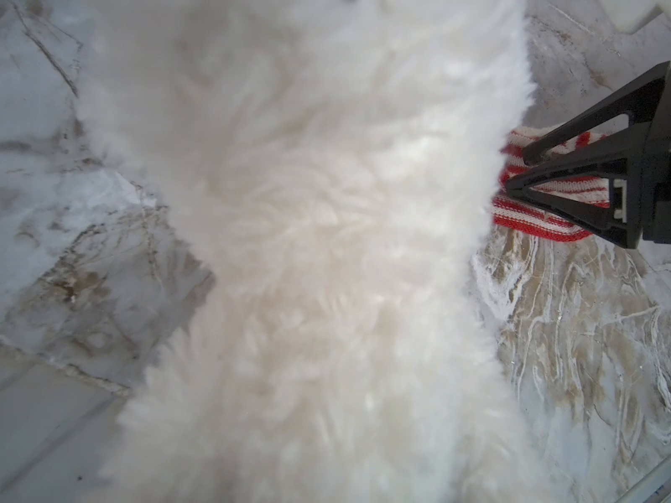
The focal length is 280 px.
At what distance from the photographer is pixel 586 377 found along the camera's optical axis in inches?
8.58

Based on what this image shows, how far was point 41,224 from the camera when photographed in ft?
0.52

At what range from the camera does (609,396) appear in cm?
21.9

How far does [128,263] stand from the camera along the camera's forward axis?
0.16 metres

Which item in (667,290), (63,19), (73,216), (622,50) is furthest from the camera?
(622,50)

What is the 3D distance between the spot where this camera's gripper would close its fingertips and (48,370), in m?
0.15

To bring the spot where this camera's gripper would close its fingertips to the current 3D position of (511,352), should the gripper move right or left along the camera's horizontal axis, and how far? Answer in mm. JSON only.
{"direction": "right", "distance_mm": 131}

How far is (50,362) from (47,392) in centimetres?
1.4

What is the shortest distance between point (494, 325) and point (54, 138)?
0.31 meters

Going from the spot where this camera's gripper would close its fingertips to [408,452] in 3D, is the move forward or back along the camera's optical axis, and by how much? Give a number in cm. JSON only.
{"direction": "back", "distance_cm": 3.7}

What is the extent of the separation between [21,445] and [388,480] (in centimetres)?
17.9

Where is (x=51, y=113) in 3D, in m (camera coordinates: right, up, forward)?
(-0.165, 0.075, 0.173)

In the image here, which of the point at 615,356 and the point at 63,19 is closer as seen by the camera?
the point at 63,19

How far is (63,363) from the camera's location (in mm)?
145

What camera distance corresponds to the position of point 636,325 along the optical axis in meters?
0.24

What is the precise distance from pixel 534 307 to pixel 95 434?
0.29m

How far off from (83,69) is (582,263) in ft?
1.31

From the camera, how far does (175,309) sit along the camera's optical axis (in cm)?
16.2

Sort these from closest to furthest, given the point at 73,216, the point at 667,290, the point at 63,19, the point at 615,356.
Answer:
the point at 73,216
the point at 63,19
the point at 615,356
the point at 667,290

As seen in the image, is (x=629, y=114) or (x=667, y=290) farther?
(x=667, y=290)

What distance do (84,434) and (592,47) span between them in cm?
55.4

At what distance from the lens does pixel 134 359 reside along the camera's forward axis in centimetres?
15.2

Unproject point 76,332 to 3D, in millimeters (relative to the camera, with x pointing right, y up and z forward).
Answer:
(-135, -39, 149)

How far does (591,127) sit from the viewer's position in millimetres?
181

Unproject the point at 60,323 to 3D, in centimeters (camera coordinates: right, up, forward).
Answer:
(-14.2, -3.5, 14.9)

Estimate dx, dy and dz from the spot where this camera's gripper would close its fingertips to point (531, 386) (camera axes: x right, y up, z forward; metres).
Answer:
(0.146, -0.040, 0.112)
